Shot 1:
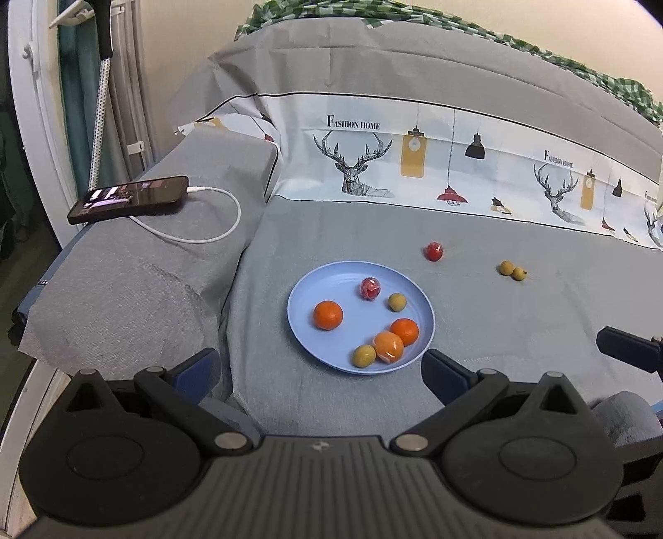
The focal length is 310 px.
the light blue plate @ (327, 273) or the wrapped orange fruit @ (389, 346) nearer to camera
The wrapped orange fruit
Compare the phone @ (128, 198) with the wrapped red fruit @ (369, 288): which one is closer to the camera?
The phone
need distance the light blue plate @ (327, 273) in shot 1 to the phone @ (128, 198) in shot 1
29.8 cm
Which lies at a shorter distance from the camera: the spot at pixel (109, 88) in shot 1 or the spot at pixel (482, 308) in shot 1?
The spot at pixel (482, 308) in shot 1
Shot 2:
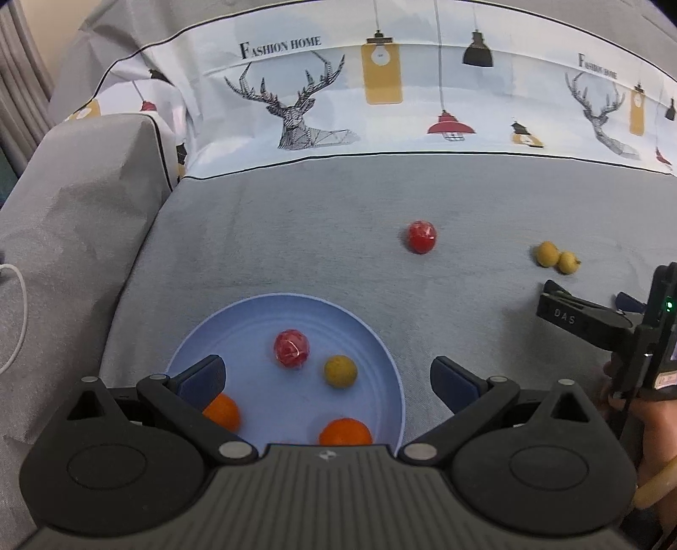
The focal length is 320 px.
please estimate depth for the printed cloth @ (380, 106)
45.3 cm
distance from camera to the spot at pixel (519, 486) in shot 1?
3.9 cm
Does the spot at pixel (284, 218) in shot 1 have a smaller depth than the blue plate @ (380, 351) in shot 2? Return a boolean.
False
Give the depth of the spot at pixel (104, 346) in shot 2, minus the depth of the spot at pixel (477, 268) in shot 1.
-26.8 cm
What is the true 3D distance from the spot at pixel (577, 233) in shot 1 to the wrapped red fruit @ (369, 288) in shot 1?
67.8 cm
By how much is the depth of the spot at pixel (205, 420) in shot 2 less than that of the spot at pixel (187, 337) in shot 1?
19.8 cm
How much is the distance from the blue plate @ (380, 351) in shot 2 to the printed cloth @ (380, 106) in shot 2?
40.5 cm
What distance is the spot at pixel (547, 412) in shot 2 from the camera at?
6.5 cm
